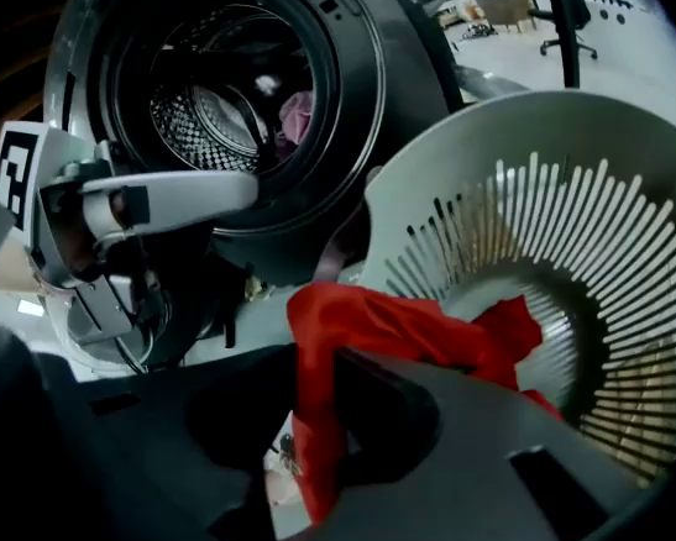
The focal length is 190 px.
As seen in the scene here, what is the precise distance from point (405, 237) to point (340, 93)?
21.9cm

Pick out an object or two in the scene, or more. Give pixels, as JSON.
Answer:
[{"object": "laundry basket", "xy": [565, 221]}, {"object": "washing machine", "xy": [349, 47]}, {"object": "red garment", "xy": [393, 319]}]

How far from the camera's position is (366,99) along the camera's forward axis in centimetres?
19.9

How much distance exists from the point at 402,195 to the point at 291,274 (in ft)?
1.420

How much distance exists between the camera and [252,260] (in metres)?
0.466

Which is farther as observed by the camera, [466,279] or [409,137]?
[466,279]

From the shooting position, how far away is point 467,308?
1.004 feet

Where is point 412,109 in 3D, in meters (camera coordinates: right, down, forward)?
(0.117, -0.236, 0.212)

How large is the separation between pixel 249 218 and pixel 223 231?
2.68 inches

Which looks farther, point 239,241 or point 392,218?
point 239,241

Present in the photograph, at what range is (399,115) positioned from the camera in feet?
0.716

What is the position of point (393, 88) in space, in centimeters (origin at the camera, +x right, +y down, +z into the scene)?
(8.3, -24.7, 18.4)

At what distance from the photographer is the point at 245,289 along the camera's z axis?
2.490ft

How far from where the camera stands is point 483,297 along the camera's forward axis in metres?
0.295

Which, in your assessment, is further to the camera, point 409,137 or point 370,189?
point 409,137

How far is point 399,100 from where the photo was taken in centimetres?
20.0

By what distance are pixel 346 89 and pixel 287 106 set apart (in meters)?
0.170

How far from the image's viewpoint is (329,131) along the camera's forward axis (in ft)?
0.781
